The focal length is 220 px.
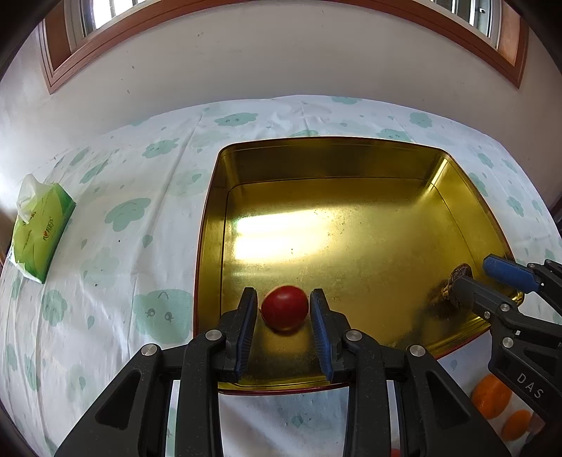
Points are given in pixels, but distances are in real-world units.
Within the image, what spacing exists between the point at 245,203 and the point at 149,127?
0.301m

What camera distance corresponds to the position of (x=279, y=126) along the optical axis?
277 mm

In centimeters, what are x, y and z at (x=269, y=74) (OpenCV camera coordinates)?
(-3.1, -37.7, 39.5)

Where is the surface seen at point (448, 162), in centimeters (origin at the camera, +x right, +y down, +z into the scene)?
(17.7, -8.1, 17.0)

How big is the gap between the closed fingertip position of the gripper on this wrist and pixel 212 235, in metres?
0.060

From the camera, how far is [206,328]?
0.335 ft

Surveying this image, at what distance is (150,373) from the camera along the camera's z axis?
0.168 feet

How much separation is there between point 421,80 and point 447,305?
0.567m

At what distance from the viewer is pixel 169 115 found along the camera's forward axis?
1.068 ft

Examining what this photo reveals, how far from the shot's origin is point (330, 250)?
16.8 cm

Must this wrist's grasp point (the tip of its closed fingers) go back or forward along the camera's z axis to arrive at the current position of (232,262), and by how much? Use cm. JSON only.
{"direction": "forward", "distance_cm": 3.2}

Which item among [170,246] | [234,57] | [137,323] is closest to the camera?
[137,323]

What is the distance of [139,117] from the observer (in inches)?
17.27

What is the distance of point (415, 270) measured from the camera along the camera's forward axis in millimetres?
155

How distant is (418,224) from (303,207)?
116mm

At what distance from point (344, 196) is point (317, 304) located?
127 mm

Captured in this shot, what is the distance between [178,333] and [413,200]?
0.249m

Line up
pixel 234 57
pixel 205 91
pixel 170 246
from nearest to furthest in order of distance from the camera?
1. pixel 170 246
2. pixel 234 57
3. pixel 205 91

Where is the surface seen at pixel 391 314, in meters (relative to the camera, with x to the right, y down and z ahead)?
(0.080, 0.056, 0.137)

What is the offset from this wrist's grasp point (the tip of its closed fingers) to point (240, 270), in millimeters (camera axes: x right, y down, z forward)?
(-31, -11, 29)

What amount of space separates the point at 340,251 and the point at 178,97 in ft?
1.777

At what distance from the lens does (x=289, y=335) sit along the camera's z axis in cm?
13.2

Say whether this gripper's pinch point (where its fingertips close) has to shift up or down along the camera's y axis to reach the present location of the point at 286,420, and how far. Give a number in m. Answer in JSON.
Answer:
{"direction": "down", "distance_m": 0.080}

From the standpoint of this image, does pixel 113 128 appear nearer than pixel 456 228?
No

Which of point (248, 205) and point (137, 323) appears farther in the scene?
point (248, 205)

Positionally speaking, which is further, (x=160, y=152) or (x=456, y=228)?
(x=160, y=152)

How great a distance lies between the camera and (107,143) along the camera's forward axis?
30.6 centimetres
